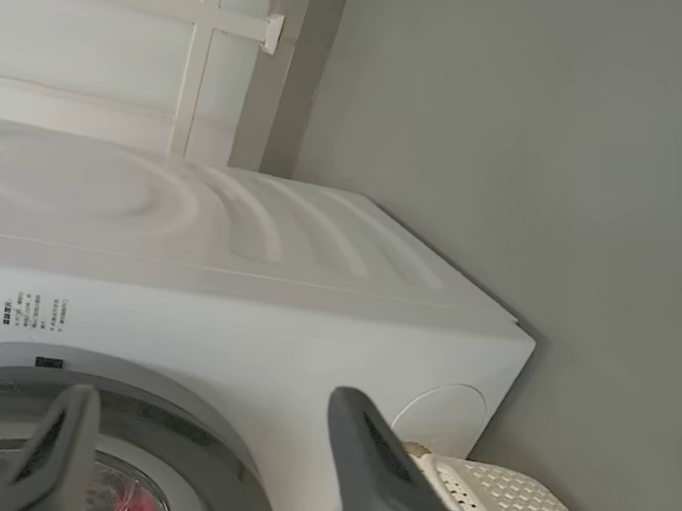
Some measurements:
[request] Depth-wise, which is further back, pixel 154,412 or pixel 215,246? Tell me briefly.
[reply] From the camera's viewpoint, the farther of pixel 154,412 and pixel 215,246 is pixel 215,246.
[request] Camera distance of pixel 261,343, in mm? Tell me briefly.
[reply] The distance between the lens and pixel 261,343 is 489 mm.
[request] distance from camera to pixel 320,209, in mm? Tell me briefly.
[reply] Pixel 320,209 sits 829 mm from the camera.
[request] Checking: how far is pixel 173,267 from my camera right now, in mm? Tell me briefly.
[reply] The camera is separated from pixel 173,267 by 479 mm.
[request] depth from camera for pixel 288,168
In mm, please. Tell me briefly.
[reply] Along the camera's viewing axis, pixel 288,168 is 1316 mm out.
